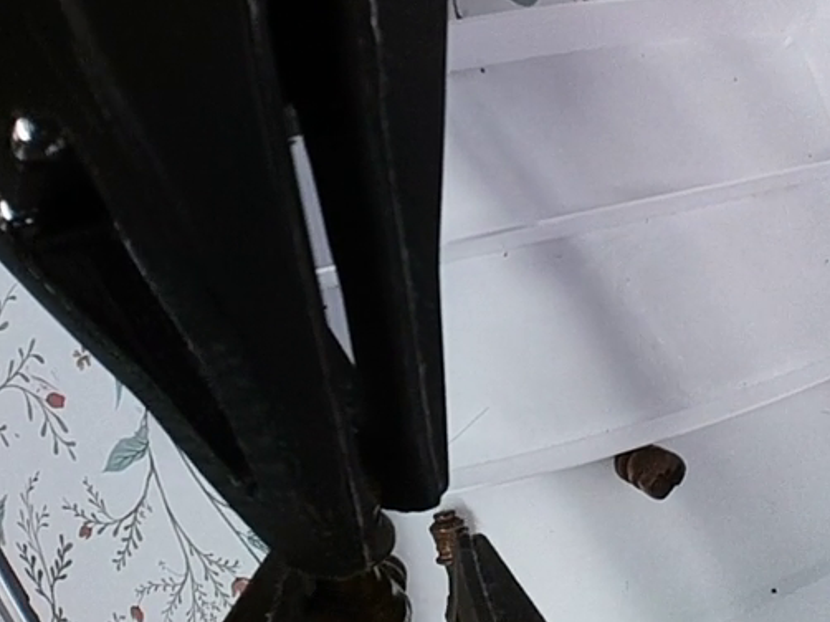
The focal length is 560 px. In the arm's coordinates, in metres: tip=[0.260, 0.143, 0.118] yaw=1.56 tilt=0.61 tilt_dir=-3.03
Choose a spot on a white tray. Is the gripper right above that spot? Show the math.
White tray: at (673, 166)
Spot straight below the gripper: (380, 559)
Gap right in the picture ≈ 0.117 m
Gap up in the picture ≈ 0.110 m
Picture right, in the arm's axes = (cos(yaw), sin(yaw)) = (cos(1.56), sin(1.56)) = (0.011, 1.000)
Picture up, in the arm's axes = (-sin(yaw), cos(yaw)) = (-1.000, 0.011)
Move = gap right * picture right + gap up * picture up = 0.117 * (0.011, 1.000) + 0.110 * (-1.000, 0.011) = (-0.109, 0.118) m
Goal = tip + move = (0.260, 0.143) + (-0.109, 0.118) = (0.151, 0.261) m
Distance to move = sqrt((-0.109)^2 + 0.118^2) = 0.161 m
Lined up (within 0.02 m)? 0.161 >= 0.02, so no
